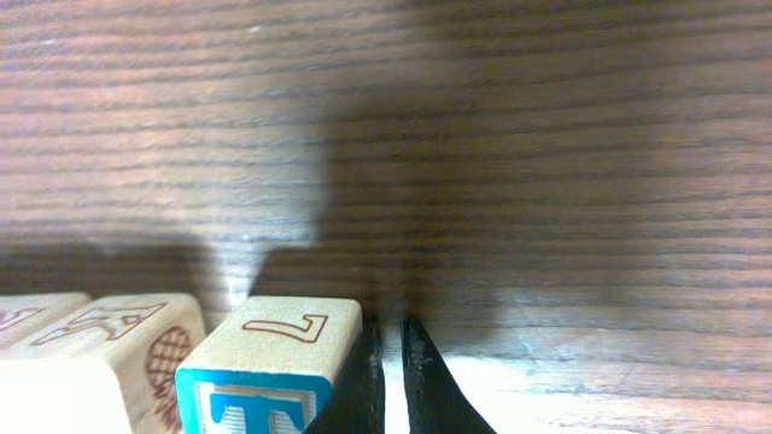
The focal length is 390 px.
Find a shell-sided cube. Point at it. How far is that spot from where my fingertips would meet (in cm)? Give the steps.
Where the fingertips would meet: at (381, 359), depth ≈ 9.5 cm
Shell-sided cube: at (256, 375), depth ≈ 7.3 cm
Forward = object depth − fingertip depth = 7.3 − 9.5 = -2.2 cm
Right of the fingertips ≈ -2.3 cm
Down from the fingertips ≈ -0.5 cm
Total distance = √(forward² + right² + down²) = √((-2.2)² + (-2.3)² + (-0.5)²) = 3.2 cm
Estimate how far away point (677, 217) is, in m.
0.08
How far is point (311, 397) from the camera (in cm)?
7.3
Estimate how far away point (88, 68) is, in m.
0.09
